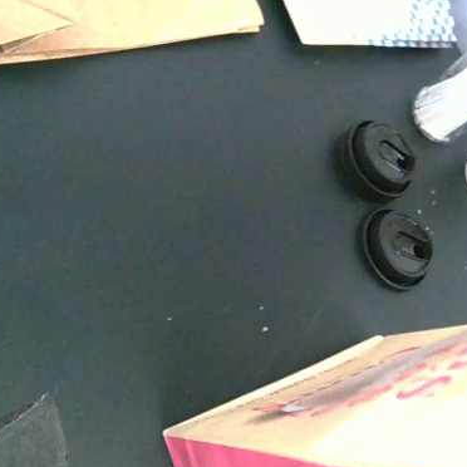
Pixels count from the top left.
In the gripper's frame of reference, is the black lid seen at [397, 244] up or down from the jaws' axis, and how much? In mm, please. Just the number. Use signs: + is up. -122
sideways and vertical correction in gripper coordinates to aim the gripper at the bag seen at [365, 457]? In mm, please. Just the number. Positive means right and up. (26, -59)
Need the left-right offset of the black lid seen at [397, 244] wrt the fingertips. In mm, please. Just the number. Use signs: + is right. 104
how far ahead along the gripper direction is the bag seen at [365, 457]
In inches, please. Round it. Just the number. 2
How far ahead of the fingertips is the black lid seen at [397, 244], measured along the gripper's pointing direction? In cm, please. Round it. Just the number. 38
